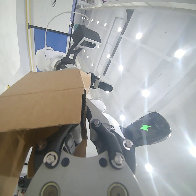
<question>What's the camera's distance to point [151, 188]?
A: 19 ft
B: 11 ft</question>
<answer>B</answer>
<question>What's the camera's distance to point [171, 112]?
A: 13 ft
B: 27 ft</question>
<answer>A</answer>
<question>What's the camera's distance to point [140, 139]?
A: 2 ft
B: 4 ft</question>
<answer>A</answer>
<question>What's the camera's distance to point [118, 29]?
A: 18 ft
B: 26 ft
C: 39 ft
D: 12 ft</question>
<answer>A</answer>
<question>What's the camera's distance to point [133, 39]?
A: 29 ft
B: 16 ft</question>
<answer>B</answer>
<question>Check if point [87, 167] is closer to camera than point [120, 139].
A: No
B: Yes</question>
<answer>B</answer>
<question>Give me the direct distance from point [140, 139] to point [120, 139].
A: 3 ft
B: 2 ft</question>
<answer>B</answer>
